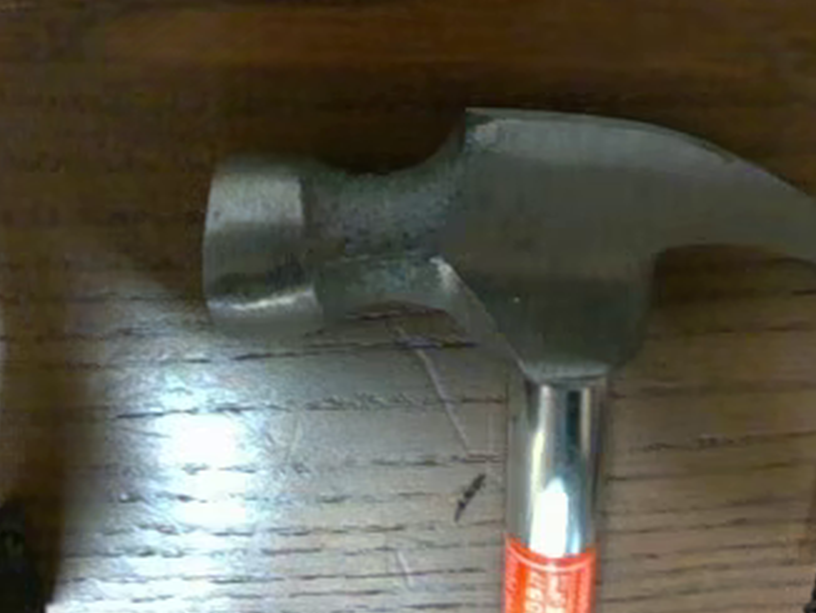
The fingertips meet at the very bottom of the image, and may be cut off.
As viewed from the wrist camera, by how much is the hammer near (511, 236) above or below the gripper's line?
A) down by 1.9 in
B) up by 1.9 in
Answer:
B
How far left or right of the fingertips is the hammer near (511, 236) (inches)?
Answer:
right by 0.3 in
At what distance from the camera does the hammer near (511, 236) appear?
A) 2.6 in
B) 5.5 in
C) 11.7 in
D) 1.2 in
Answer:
A
